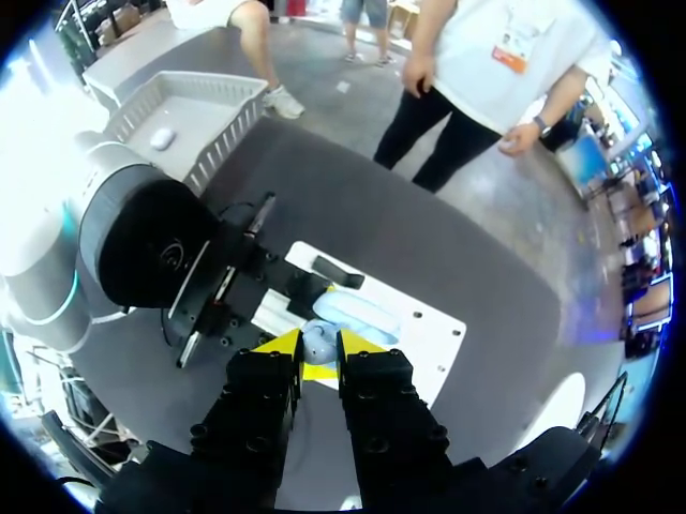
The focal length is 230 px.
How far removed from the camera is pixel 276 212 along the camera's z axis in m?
0.314

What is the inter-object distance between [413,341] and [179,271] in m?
0.293

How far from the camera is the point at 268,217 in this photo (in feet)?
1.020

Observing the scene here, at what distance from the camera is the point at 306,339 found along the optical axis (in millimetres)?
117

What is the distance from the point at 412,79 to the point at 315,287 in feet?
1.951

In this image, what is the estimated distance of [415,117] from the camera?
25.16 inches

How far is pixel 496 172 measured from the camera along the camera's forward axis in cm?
132.2

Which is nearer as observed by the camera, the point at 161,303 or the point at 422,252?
the point at 161,303

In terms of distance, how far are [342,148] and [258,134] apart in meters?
0.148

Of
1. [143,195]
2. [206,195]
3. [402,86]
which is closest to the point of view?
[143,195]

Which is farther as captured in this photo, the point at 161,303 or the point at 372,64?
the point at 372,64

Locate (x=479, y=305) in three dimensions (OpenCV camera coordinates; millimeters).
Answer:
(253, 94, 315)

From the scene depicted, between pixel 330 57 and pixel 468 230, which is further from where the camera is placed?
pixel 330 57

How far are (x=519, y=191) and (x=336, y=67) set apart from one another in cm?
182.1

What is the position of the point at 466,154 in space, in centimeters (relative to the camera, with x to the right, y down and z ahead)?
(45.0, -31.4, 60.1)

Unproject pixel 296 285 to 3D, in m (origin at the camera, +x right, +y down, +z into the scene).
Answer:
(-0.019, 0.021, 0.131)

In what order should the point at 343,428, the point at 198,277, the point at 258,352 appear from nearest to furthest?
the point at 258,352 < the point at 198,277 < the point at 343,428

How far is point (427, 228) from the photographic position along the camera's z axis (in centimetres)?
33.6

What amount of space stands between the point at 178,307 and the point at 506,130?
2.340 feet

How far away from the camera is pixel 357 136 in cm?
126.1

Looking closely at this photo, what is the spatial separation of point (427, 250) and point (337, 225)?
144mm

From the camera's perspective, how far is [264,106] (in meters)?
0.335

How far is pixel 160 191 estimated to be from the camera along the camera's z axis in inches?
2.93
